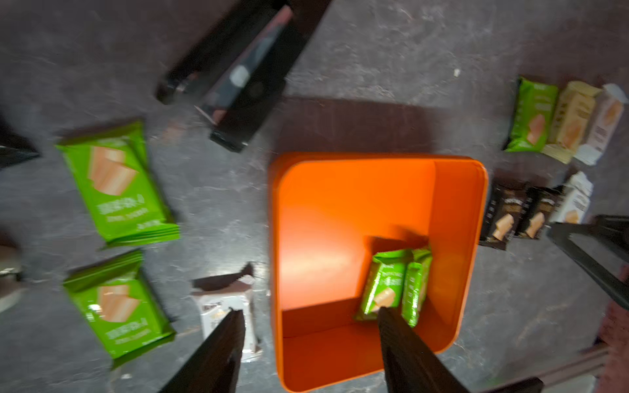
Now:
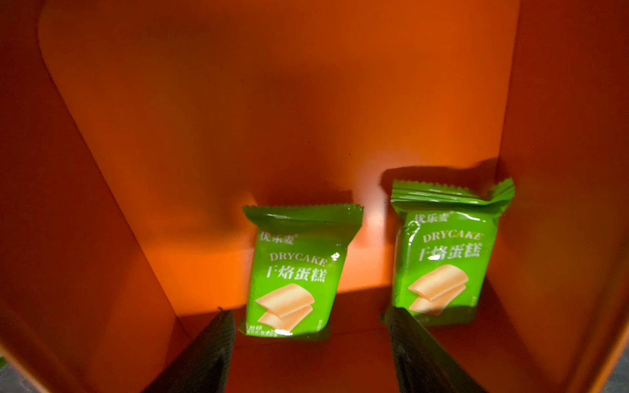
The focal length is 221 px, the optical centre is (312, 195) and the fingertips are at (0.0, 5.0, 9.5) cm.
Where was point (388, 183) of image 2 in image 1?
[373, 247]
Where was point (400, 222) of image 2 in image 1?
[376, 266]
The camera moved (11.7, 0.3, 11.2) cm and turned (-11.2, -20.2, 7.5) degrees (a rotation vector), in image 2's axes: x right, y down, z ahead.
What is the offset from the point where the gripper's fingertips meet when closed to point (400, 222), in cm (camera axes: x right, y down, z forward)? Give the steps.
Same point in image 1: (376, 266)
Lens distortion: small
Corrected for the turn = (376, 266) rotated by (11.2, 20.2, -7.5) degrees = (477, 214)
Disparity in x = 477 - 400 = 77 px
Pixels from centre = 477 - 312 = 165 px
Depth = (focal length * move right - pixels from centre * move ahead) / disparity = (221 * 11.7 - 165 * 11.2) / 77 = (2585.7 - 1848) / 77 = 737.7 / 77 = 9.6 cm
Right of the camera = (x - centre x) * depth / focal length = (400 - 312) * 9.6 / 221 = 3.8 cm
Down from the camera = (y - centre y) * depth / focal length = (222 - 195) * 9.6 / 221 = 1.2 cm
From the fingertips = (right, down, depth) - fingertips = (3.8, 1.2, 9.6) - (0.0, 5.0, 9.5) = (3.8, -3.8, 0.1) cm
Would the fingertips close on that exact spot? no
